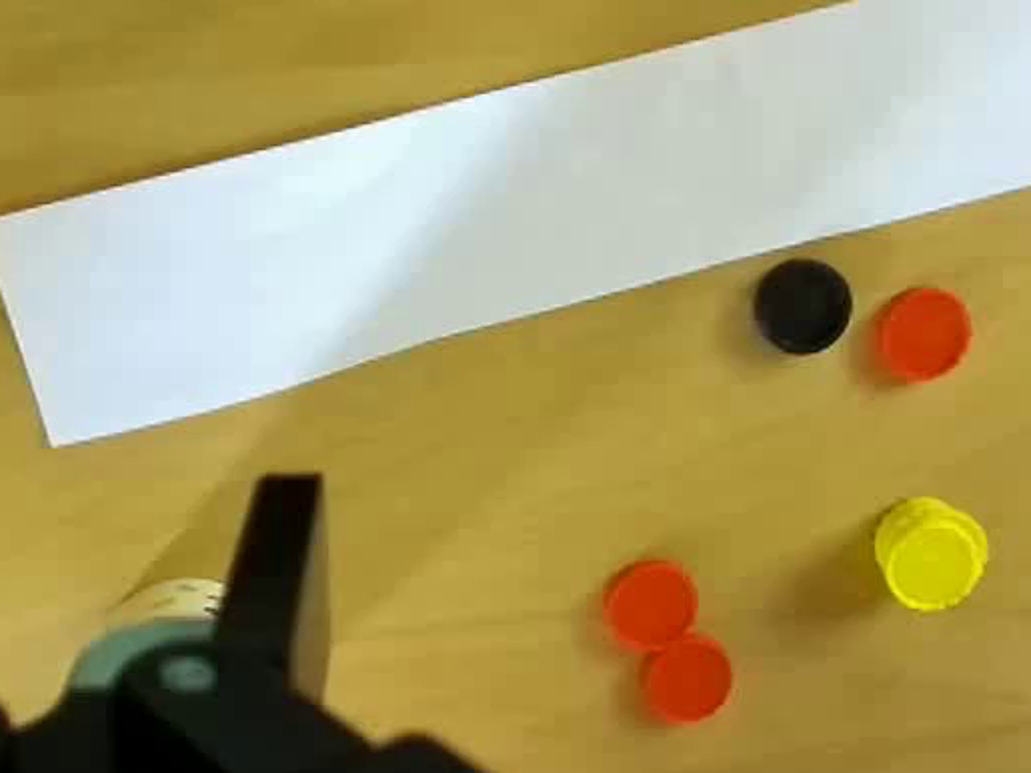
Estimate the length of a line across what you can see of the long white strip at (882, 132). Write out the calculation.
Actual size ≈ 7.4 cm
Endpoints: (850, 2), (905, 219)
Size in pixels = √((905 - 850)² + (219 - 2)²) = 224 px
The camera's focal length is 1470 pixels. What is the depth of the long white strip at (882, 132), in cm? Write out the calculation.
Depth = focal length · actual size / size in pixels = 1470 · 7.4 / 224 = 48.6 cm
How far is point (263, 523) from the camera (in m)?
0.14
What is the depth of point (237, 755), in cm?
10.4
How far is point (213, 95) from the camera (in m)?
0.44
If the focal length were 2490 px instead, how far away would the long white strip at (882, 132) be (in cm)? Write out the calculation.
Depth = focal length · actual size / size in pixels = 2490 · 7.4 / 224 = 82.3 cm
